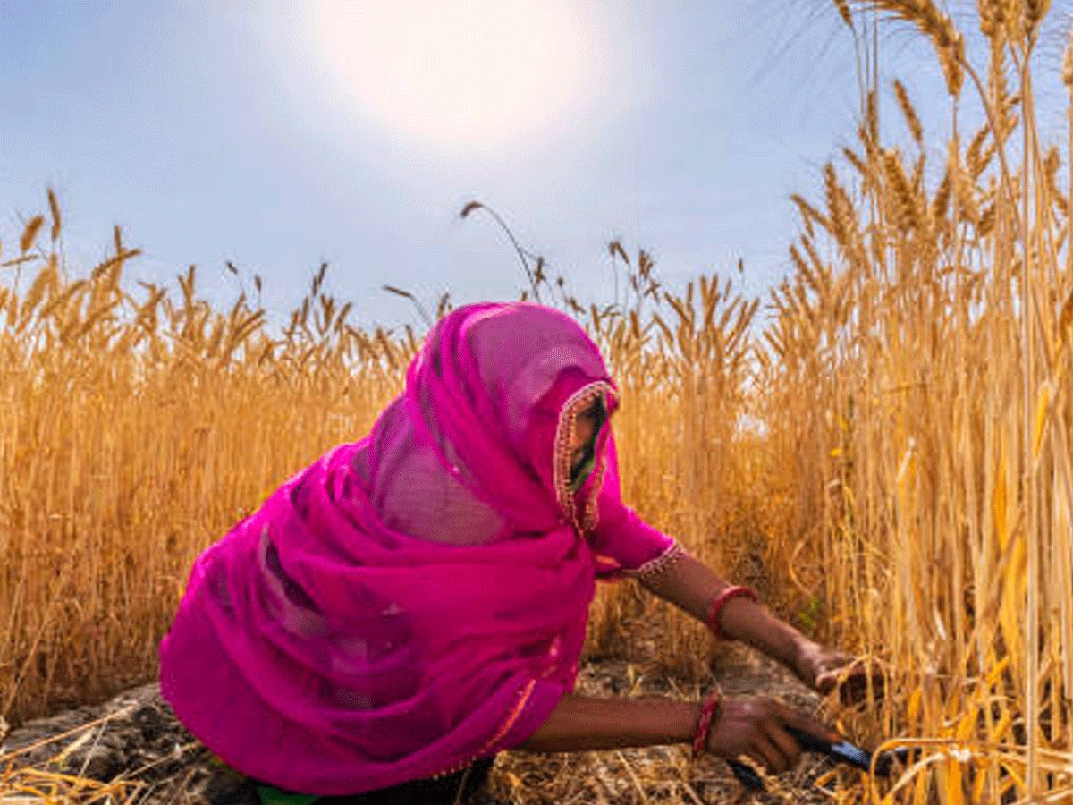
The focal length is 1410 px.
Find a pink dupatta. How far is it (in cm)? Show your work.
Location: (413, 574)
Edges: (237, 767), (602, 360)
Size in pixels = √((602 - 237)² + (767 - 360)²) = 547 px
Real size ≈ 59.2 cm
Depth = focal length · real size / size in pixels = 1410 · 59.2 / 547 = 152.6 cm
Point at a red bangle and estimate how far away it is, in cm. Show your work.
Location: (705, 724)
Edges: (694, 757), (714, 692)
Size in pixels = √((714 - 694)² + (757 - 692)²) = 68 px
Real size ≈ 6.5 cm
Depth = focal length · real size / size in pixels = 1410 · 6.5 / 68 = 134.8 cm
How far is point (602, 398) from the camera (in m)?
1.46
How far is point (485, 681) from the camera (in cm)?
144.7
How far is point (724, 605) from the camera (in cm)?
165.0
